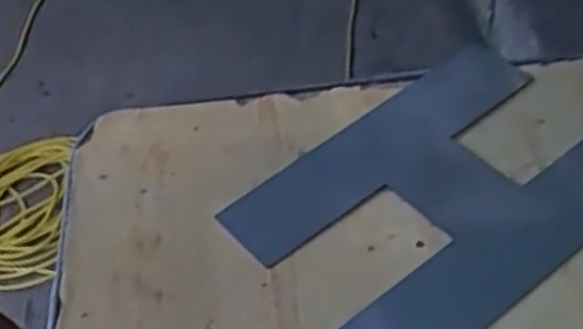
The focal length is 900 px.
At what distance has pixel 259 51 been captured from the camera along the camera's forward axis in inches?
71.16

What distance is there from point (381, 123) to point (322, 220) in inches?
3.46

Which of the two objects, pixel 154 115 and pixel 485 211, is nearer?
pixel 485 211

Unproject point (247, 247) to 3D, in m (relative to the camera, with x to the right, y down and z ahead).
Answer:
(-0.028, 0.052, 0.561)

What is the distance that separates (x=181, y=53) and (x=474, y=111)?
1.29 meters

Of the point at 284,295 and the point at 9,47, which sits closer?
the point at 284,295

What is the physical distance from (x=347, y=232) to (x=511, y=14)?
103.4 cm

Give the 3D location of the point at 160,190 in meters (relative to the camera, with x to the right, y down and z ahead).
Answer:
(-0.087, 0.018, 0.601)

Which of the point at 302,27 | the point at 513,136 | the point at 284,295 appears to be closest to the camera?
the point at 284,295

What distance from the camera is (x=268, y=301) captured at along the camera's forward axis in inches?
20.79

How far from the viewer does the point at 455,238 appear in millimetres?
543

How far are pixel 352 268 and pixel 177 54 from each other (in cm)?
135.1

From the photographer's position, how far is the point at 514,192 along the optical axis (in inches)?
22.24

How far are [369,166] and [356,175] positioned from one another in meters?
0.01

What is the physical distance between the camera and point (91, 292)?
0.55 meters

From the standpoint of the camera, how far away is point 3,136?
1707mm

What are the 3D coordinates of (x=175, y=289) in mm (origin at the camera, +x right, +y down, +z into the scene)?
(-71, 76, 546)

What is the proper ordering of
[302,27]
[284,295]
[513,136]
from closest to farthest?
[284,295]
[513,136]
[302,27]

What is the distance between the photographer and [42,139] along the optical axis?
1625mm

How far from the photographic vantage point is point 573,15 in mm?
1398

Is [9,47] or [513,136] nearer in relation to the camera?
[513,136]

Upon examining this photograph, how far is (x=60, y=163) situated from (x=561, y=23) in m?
0.88

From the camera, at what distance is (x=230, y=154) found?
612 millimetres
